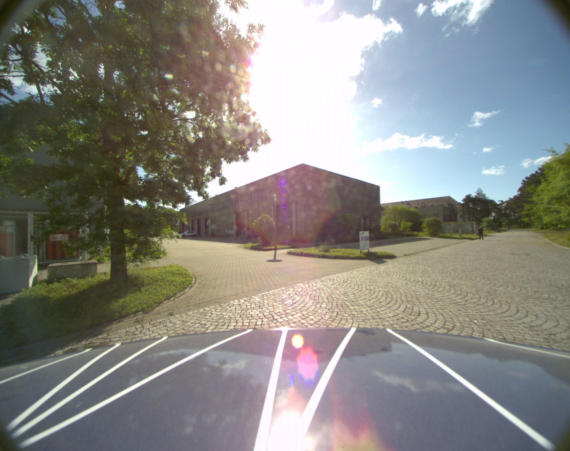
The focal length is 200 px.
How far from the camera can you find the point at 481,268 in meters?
7.91

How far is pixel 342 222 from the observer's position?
1025 inches

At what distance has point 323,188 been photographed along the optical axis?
97.8ft

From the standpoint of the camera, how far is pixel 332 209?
31.0 meters

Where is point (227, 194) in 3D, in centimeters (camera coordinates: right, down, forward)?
(-1295, -713, 4559)

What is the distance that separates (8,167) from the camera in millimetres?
5452

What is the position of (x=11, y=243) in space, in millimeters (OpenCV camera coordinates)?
(-10401, 700, 7689)

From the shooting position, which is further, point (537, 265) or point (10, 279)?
point (537, 265)

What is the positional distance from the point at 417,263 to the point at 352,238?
12.6 meters

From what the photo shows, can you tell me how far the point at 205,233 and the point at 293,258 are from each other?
165ft

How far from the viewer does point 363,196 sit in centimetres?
3730

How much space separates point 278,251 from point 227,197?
1349 inches

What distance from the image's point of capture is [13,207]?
11.7 meters

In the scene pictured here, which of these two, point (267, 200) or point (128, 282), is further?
point (267, 200)

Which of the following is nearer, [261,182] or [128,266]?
[128,266]

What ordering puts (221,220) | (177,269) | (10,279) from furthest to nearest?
(221,220)
(177,269)
(10,279)

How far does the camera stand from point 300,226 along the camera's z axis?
99.1 feet

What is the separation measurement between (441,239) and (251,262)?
2718 centimetres

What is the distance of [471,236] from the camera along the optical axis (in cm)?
3046

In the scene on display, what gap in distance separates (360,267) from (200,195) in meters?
6.68

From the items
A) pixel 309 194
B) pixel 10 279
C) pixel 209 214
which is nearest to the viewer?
pixel 10 279

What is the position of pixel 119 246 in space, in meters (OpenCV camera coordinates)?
(-4.30, 0.54, 5.22)

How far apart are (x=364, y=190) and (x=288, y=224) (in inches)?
694
